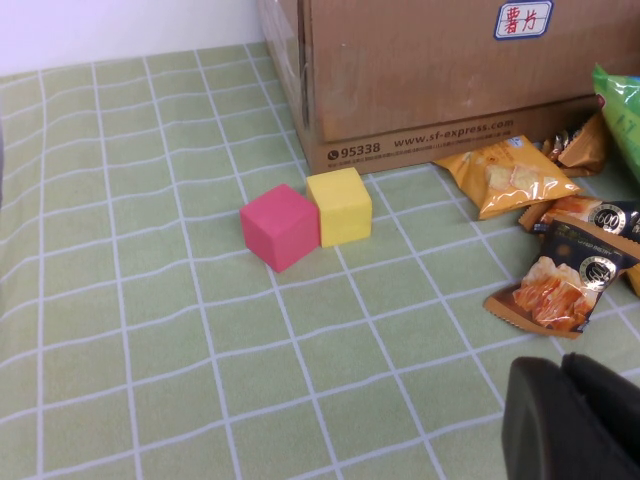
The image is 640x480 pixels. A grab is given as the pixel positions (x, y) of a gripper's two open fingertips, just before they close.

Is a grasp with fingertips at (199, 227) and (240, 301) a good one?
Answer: No

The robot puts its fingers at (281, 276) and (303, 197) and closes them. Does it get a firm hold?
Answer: No

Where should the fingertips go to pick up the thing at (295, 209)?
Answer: [[234, 237], [286, 272]]

